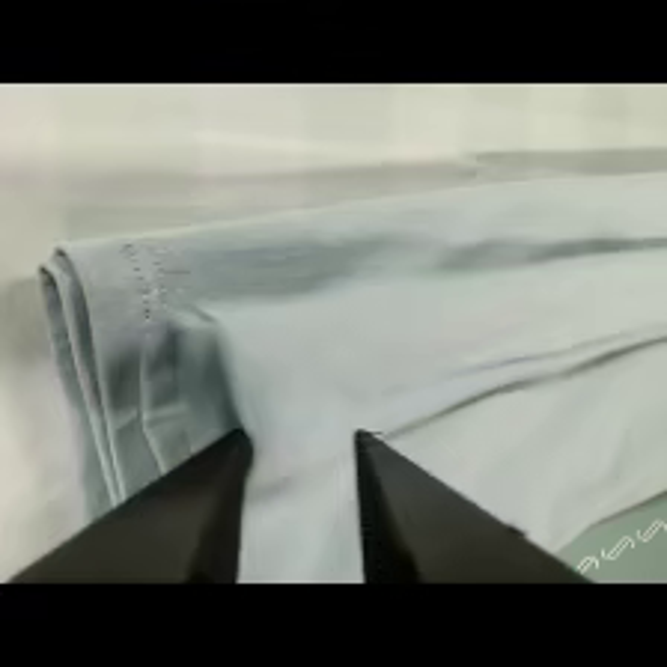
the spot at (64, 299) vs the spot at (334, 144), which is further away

the spot at (334, 144)

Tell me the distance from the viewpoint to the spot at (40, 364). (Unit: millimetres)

about 180 mm

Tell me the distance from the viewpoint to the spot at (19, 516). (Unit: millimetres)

about 179 mm

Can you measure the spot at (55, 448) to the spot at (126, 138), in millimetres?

about 83 mm

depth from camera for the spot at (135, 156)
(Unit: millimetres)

about 191 mm

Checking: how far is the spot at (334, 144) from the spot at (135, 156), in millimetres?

about 69 mm

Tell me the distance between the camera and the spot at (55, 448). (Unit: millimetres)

about 184 mm

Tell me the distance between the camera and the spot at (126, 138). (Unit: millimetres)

about 189 mm

